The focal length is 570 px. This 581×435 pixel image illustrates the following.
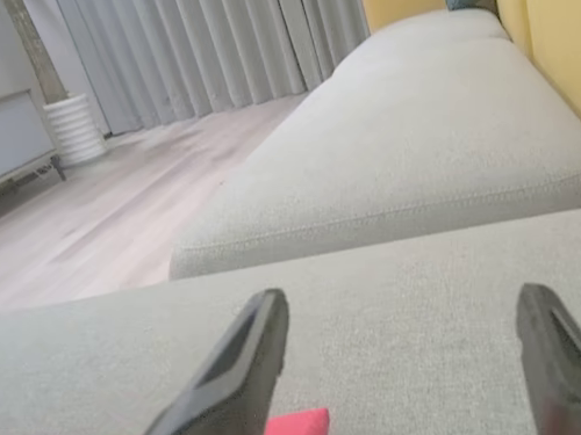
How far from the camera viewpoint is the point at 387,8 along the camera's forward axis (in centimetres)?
279.0

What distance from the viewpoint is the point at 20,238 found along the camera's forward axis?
2476 millimetres

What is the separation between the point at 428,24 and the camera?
2165mm

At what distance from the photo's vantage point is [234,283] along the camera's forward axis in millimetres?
474

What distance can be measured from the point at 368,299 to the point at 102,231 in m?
1.98

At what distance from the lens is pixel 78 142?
12.088ft

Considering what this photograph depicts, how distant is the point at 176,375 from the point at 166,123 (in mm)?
4150

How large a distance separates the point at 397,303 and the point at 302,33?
3733 mm

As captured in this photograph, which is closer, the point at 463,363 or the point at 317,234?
the point at 463,363

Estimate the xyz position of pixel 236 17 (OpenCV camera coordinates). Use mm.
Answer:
(-330, -1291, 3935)

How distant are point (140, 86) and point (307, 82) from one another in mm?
1185

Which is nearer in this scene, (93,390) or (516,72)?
(93,390)

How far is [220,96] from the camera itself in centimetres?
417.9

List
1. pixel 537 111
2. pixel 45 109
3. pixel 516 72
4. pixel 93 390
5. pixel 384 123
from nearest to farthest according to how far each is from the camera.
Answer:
pixel 93 390, pixel 537 111, pixel 384 123, pixel 516 72, pixel 45 109

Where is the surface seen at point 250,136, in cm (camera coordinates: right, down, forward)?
(-19.4, -41.5, 307.6)

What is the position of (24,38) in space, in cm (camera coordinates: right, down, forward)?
(-147.3, -100.4, 360.8)

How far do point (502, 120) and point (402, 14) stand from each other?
220.0cm

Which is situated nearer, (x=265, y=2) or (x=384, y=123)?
(x=384, y=123)

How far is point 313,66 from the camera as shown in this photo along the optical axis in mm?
3943

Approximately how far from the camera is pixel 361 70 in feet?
4.93

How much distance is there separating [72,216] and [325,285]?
7.617 ft

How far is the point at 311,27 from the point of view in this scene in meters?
3.84

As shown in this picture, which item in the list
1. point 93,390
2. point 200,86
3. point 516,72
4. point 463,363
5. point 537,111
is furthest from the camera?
point 200,86
